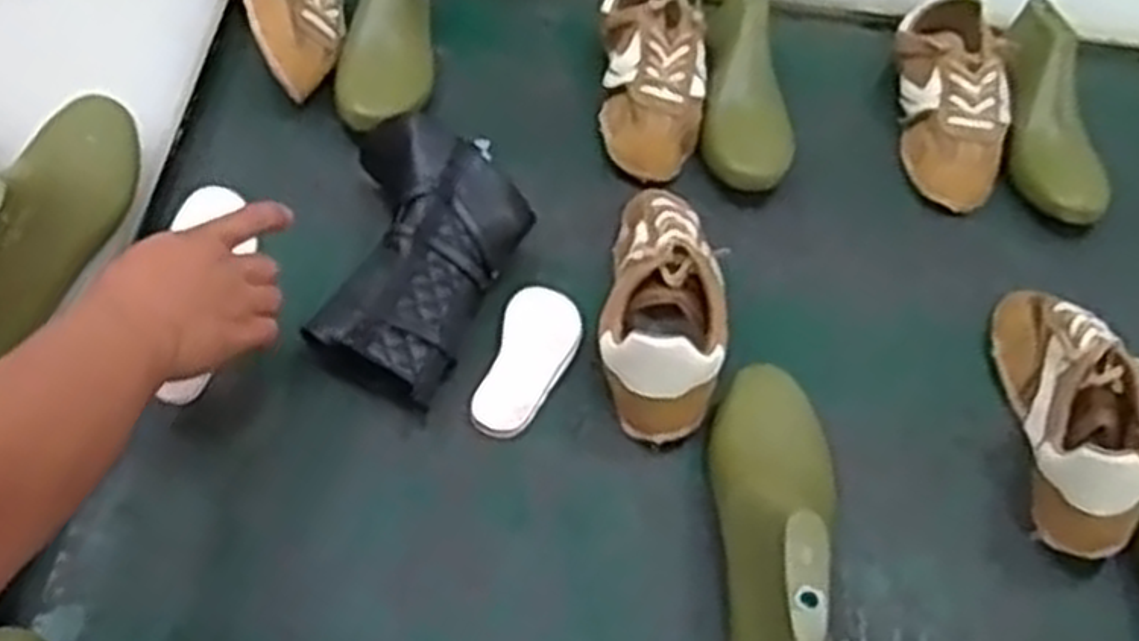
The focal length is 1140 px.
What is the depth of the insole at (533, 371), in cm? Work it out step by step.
Opposite edges: (556, 290), (500, 439)
Actual size: about 11.7 cm
Apparent size = sqrt((556 - 500)^2 + (439 - 290)^2) = 159 px
Depth = focal length * actual size / apparent size = 1140 * 11.7 / 159 = 83.9 cm
